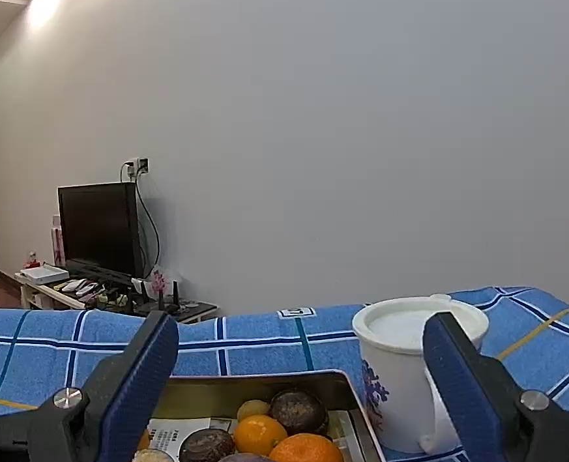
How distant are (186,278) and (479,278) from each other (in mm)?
1221

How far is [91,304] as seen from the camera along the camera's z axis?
5.320 feet

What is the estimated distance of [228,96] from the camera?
1.53 metres

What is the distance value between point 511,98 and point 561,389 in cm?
98.3

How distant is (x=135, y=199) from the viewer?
1.74 m

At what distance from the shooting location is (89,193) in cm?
190.8

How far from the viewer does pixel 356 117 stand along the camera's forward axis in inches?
49.33

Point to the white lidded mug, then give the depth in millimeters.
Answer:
(397, 388), 245 millimeters

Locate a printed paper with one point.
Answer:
[177,433]

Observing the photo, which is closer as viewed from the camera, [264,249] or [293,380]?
[293,380]

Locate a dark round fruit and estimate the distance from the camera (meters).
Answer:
[205, 449], 0.235 meters

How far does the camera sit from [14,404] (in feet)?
0.97

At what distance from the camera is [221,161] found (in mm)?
1581

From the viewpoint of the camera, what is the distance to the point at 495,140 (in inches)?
40.04

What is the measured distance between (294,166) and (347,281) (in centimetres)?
44.1

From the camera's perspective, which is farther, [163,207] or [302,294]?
[163,207]

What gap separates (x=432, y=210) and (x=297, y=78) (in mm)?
659

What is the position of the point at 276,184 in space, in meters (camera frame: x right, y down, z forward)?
(-0.031, -0.170, 1.452)

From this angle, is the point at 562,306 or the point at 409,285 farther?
the point at 409,285

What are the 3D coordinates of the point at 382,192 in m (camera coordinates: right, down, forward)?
(0.311, -0.120, 1.238)
